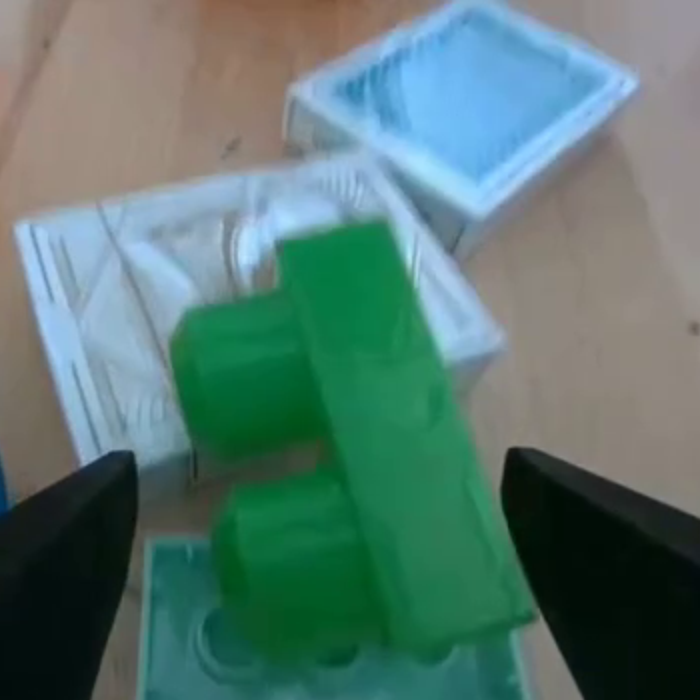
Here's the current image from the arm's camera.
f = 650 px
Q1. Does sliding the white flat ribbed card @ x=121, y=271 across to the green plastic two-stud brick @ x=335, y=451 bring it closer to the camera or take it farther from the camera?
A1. closer

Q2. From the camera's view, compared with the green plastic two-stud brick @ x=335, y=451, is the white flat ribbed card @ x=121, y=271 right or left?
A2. left

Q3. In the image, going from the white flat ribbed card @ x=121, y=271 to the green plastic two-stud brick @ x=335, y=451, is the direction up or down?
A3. down

